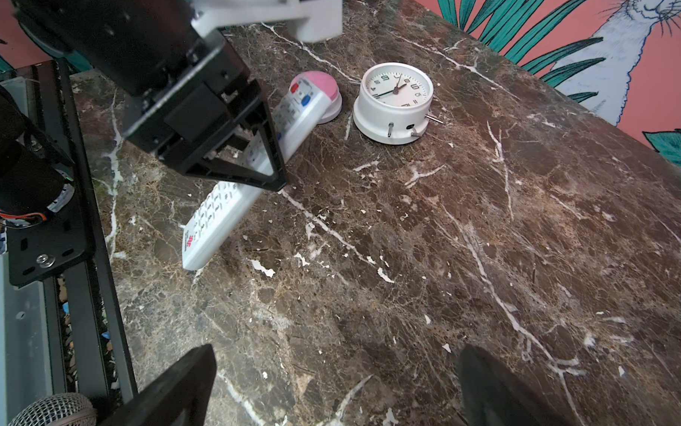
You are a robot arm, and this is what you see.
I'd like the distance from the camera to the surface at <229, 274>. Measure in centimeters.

About 27.0 centimeters

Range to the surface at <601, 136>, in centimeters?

About 40.3 centimeters

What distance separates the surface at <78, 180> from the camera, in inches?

About 12.6 inches

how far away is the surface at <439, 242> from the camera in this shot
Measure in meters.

About 0.301 meters

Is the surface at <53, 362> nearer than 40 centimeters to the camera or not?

Yes

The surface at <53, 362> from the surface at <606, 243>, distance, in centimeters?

About 59.9 centimeters

